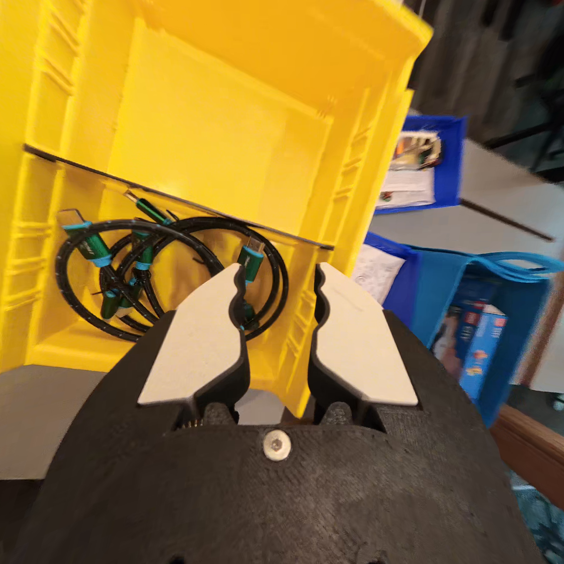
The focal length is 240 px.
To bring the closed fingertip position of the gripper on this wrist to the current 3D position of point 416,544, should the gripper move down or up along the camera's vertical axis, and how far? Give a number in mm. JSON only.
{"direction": "down", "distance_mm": 50}

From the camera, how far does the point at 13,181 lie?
0.129 m

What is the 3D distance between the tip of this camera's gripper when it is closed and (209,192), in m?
0.131

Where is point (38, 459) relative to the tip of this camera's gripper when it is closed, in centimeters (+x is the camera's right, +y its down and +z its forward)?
(-24.4, 18.7, 9.4)

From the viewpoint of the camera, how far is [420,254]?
1.787 ft

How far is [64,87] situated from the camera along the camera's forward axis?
0.142 meters

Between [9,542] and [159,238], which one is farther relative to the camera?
[9,542]

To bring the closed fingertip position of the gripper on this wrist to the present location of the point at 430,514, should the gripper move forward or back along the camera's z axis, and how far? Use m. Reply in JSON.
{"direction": "back", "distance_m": 0.104}

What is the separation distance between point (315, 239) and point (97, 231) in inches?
6.53

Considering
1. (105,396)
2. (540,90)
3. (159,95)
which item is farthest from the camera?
(540,90)

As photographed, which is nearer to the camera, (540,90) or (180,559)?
(180,559)

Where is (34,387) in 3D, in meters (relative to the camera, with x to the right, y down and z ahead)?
(-0.237, 0.101, 0.226)

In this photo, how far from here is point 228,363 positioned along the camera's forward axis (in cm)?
7.2

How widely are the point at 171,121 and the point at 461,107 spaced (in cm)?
191.8

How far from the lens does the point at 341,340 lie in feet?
0.262

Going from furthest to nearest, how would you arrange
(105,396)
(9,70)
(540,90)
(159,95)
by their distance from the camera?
(540,90) > (159,95) > (9,70) > (105,396)

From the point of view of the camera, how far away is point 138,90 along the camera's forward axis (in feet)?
0.647

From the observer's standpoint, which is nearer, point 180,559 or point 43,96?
point 180,559

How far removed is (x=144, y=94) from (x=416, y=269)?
1.844 ft

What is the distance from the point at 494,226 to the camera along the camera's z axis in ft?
2.635

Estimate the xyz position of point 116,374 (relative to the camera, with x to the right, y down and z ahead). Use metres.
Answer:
(-0.048, 0.027, 0.069)

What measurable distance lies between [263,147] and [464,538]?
262 mm

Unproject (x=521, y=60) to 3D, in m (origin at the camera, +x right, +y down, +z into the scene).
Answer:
(1.494, -1.384, 1.476)

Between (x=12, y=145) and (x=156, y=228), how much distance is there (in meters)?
0.077

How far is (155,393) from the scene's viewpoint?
0.210 ft

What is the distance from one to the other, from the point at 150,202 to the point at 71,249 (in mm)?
79

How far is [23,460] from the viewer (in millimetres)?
235
